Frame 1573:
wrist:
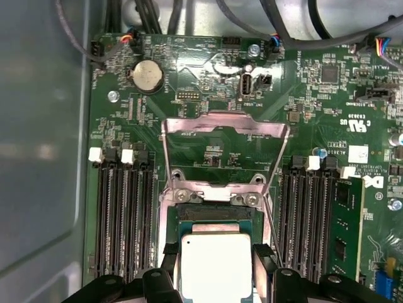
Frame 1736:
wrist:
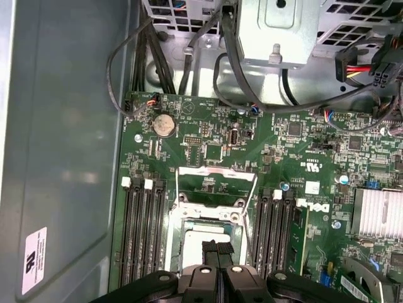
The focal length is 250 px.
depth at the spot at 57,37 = 5.1 inches
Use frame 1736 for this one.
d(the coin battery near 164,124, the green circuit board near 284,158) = 4.6 inches
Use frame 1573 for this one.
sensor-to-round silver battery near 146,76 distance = 6.5 inches
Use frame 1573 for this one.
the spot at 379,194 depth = 6.6 inches
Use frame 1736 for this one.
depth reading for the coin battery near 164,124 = 9.1 inches
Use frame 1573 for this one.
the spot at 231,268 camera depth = 5.7 inches
